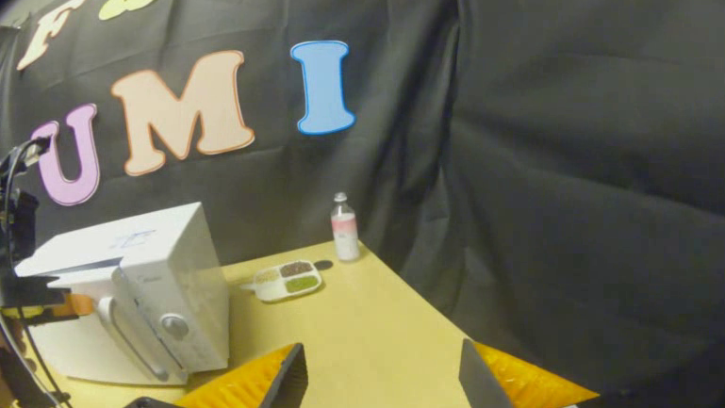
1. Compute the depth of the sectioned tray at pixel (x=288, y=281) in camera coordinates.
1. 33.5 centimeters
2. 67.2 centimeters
2
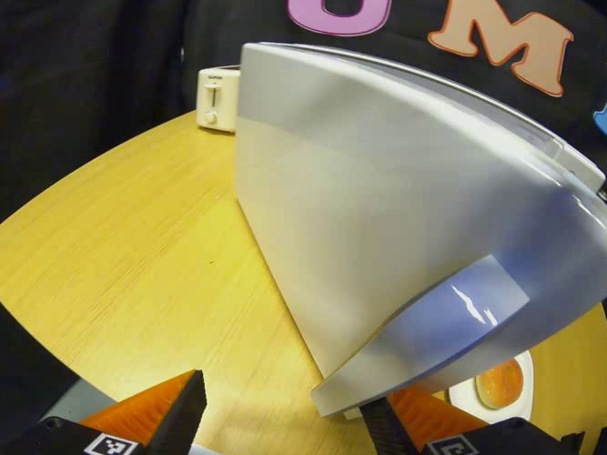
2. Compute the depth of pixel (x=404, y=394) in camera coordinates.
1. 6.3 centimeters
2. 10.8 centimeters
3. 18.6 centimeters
2
